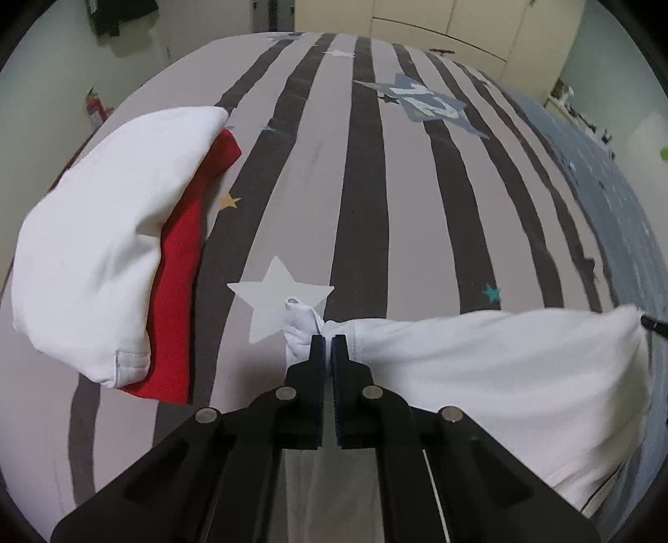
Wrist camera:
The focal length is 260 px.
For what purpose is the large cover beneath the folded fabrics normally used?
It is normally used to cover a bed or mattress.
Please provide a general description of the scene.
A black two-fingered gripper is positioned over a bed cover decorated with stripes and stars, with white fabric at its fingertips. To the left, a folded white cloth lies on top of a red one. Pale cabinets and light-coloured walls are visible in the background.
What's the camera's distance to the white shirt at pixel (493, 368)? No need to be exact. Reply in plain English.
Estimated at 0.13 metres.
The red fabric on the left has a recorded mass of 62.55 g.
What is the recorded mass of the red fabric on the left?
62.55 g
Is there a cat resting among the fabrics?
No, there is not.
